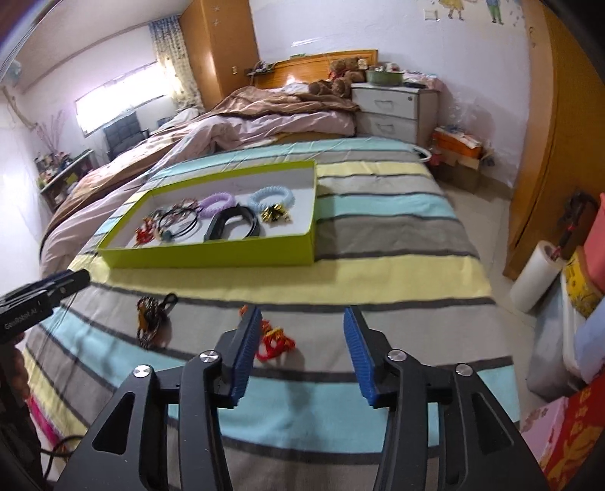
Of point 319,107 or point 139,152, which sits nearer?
point 319,107

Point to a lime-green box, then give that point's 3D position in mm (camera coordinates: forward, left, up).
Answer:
[211,257], at (197, 79, -3)

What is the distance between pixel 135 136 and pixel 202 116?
0.926 meters

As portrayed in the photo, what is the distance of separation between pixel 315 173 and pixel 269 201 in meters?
0.065

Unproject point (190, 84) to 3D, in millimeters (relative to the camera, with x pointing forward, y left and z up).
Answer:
(2030, 1343, 2065)

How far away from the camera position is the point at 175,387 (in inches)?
2.44

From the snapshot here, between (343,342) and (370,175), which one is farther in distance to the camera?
(370,175)

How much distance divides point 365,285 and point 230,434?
0.141 meters

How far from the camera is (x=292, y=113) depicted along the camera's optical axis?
1.025 meters

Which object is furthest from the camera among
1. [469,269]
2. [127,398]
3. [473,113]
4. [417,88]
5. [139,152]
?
[139,152]

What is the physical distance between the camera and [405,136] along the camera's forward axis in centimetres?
102.3

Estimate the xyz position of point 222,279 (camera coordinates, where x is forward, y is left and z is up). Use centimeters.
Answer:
(19.7, 6.9, -2.3)

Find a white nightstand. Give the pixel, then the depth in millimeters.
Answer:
(393, 110), 967 millimeters

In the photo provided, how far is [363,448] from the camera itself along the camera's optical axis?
0.089 m

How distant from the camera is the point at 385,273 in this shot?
0.577 feet

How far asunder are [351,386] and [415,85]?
52.47 inches

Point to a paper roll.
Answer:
[535, 276]

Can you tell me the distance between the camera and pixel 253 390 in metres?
0.124

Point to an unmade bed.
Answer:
[227, 121]

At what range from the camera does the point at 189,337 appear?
15.6 cm

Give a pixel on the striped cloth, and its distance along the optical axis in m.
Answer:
(377,241), 0.201 m

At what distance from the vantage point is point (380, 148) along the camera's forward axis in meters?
0.366
